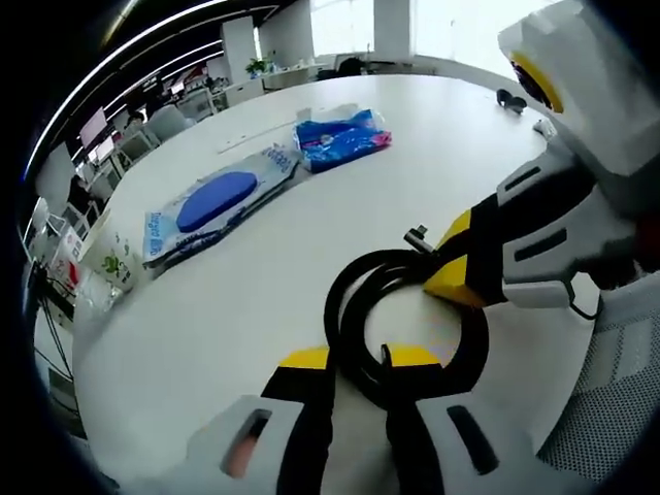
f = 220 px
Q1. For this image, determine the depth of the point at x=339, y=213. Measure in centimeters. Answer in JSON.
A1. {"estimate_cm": 19.8}

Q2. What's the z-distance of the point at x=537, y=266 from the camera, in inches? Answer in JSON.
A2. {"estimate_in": 2.4}

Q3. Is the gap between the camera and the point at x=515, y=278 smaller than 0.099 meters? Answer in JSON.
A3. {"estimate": true}

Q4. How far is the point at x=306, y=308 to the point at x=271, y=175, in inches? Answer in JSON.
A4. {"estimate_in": 6.5}

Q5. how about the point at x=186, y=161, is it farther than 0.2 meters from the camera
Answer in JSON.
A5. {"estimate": true}

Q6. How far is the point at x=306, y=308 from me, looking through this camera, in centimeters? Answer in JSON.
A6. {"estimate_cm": 14.4}

